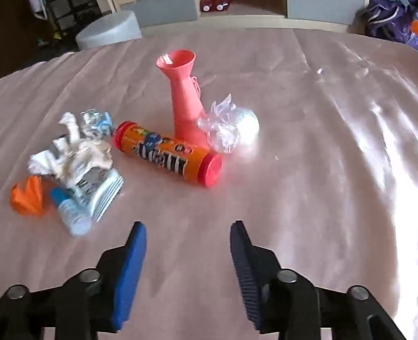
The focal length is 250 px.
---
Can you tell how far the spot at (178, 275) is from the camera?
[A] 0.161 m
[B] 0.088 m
[A] 0.161 m
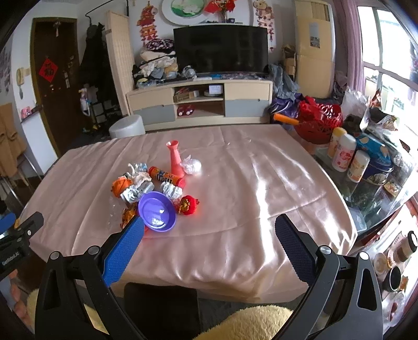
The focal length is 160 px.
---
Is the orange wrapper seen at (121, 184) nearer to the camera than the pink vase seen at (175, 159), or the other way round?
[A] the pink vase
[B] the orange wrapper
[B] the orange wrapper
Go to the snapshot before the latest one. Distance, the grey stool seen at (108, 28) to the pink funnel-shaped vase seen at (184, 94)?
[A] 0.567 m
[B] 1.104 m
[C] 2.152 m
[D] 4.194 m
[B] 1.104 m
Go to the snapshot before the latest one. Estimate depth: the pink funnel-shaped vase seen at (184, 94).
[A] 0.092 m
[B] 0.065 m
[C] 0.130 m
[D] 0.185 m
[D] 0.185 m
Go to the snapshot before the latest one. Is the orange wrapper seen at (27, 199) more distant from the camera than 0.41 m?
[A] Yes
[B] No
[B] No
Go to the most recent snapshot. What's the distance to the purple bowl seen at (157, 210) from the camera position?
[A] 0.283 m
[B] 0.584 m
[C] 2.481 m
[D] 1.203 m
[A] 0.283 m
